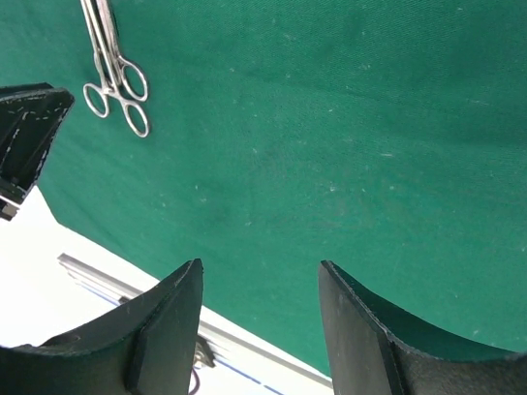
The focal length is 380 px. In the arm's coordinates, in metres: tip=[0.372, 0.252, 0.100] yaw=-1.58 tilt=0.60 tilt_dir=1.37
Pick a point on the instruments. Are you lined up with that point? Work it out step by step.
Instruments: at (118, 80)
Where the gripper would land if it went straight down: (353, 160)
Gap right in the image ≈ -0.179 m
Gap up in the image ≈ 0.002 m
Image right, in the arm's axes = (cos(yaw), sin(yaw)) = (cos(-1.58), sin(-1.58)) = (-0.009, -1.000)
Image up, in the arm's axes = (-sin(yaw), cos(yaw)) = (1.000, -0.009)
Move = gap right × image right + gap up × image up = -0.179 × (-0.009, -1.000) + 0.002 × (1.000, -0.009) = (0.004, 0.179) m
New position = tip + move = (0.372, 0.252) + (0.004, 0.179) = (0.376, 0.431) m
Distance to move = √(0.004² + 0.179²) = 0.179 m
Lined up (within 0.02 m)? 0.179 ≥ 0.02, so no
